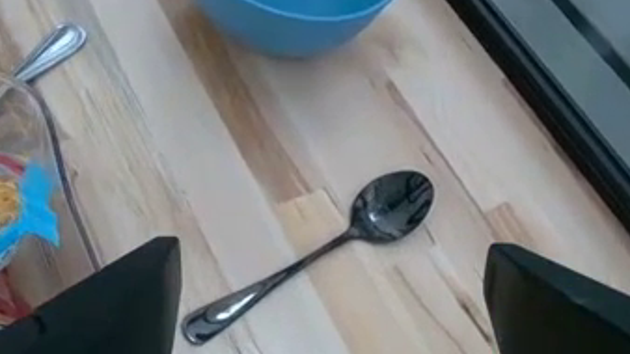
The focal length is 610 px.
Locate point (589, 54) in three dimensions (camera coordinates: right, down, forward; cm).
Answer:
(89.0, -39.8, 200.9)

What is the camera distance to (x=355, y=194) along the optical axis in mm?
383

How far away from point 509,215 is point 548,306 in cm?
33.8

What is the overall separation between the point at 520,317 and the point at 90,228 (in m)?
0.276

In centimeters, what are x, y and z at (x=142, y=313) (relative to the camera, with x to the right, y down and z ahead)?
(-2.4, 1.9, 8.4)

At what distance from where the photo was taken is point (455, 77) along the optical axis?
459 mm

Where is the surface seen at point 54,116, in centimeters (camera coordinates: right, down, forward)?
(-15.5, -3.6, 35.0)

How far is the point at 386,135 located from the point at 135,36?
0.593ft

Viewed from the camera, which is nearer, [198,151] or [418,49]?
[198,151]

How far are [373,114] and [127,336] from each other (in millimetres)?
352

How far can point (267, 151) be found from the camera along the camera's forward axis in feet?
1.247

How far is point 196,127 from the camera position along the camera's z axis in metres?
0.374

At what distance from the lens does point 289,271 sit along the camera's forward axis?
1.125ft

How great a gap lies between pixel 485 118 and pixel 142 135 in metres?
0.244

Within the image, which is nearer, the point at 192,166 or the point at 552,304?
the point at 552,304

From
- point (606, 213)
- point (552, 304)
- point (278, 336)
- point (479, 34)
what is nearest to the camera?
point (552, 304)

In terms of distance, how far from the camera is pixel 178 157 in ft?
1.179

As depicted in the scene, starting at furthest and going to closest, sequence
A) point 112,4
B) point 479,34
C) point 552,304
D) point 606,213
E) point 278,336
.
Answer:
1. point 479,34
2. point 606,213
3. point 112,4
4. point 278,336
5. point 552,304

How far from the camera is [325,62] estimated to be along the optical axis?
0.430 m

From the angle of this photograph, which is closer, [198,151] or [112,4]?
[198,151]

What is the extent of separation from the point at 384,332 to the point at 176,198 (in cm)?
14.0

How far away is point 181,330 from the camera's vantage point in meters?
0.311

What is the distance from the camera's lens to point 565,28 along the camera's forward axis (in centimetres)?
203.7
